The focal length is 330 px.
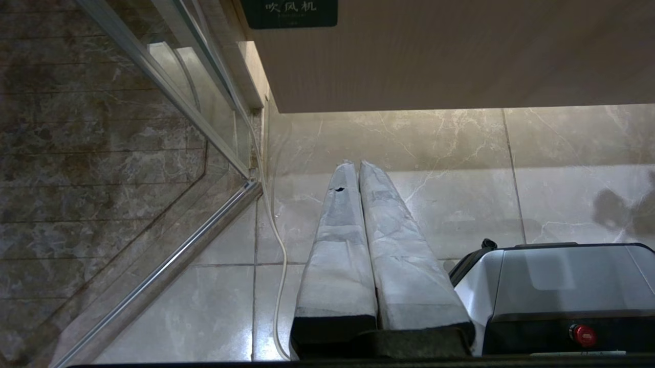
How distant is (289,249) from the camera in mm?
648

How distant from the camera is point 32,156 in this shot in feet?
2.242

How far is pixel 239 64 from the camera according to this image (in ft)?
1.765

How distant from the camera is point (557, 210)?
672 millimetres

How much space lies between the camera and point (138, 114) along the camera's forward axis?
2.308 feet

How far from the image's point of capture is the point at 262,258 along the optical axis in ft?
2.110

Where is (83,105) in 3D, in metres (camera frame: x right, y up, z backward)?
(-0.519, 0.177, -0.711)

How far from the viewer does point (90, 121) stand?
700mm

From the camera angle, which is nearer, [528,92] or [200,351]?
[528,92]

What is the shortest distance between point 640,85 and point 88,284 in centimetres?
95.9

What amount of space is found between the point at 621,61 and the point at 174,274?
76.2 centimetres

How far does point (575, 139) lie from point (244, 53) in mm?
695

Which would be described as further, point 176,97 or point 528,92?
point 528,92

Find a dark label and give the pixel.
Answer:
[292, 13]

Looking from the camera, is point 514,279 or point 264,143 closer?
point 514,279

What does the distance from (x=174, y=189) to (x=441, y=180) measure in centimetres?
53.9

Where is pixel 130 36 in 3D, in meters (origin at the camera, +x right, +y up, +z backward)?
(-0.163, 0.126, -0.277)

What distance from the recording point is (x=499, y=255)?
0.441 meters
